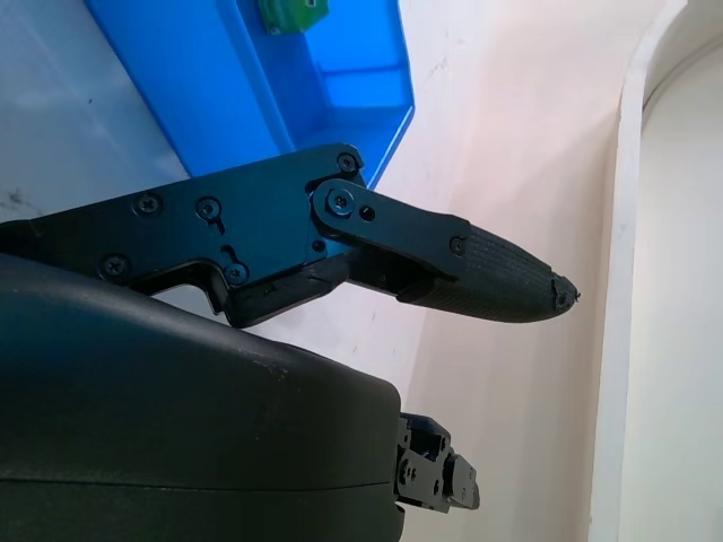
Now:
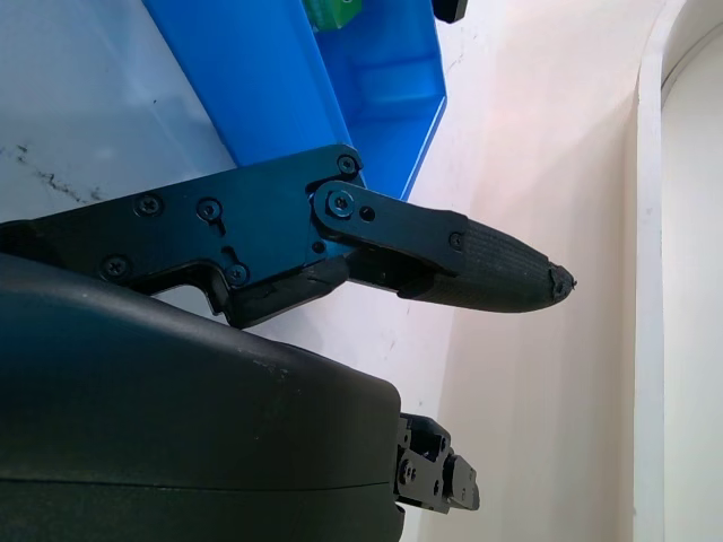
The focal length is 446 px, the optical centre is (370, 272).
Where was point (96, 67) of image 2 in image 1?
[19, 63]
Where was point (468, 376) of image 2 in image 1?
[436, 387]
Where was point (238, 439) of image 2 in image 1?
on the gripper
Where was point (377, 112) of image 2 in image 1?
[344, 119]
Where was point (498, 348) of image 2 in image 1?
[468, 360]
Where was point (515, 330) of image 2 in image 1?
[486, 343]
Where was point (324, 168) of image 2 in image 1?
on the gripper
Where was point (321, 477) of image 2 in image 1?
on the gripper
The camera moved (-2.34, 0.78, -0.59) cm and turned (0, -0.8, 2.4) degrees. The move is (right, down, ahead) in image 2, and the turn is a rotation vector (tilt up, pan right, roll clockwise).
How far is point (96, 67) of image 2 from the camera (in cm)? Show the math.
Match in image 1: (19, 63)
Lens distortion: small
Without the rotation = (19, 63) rotated by (0, 0.8, -2.4) degrees = (21, 80)
Disparity in x = 21 − 96 = -75 px
Pixels from centre = 21 − 370 = -349 px
Depth = (focal length × move right − pixels from centre × move ahead) / disparity = (446 × (-2.34) − (-349) × (-0.59)) / (-75) = (-1043.64 − 205.91) / (-75) = -1249.55 / (-75) = 16.7 cm
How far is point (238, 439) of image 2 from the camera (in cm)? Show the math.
Match in image 1: it moves with the camera, so can't triangulate
Estimated depth ≈ 6.3 cm
